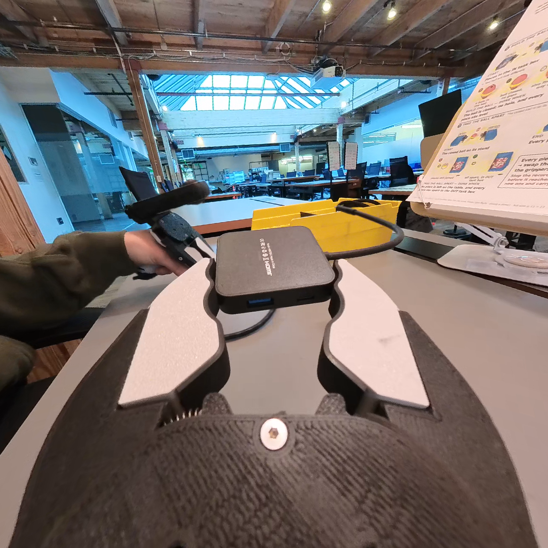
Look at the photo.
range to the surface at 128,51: 12.8 feet
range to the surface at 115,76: 15.7 feet
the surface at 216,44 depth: 14.0 feet
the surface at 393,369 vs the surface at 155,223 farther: The surface at 155,223
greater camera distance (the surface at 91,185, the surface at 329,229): The surface at 91,185
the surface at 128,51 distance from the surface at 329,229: 18.7 feet
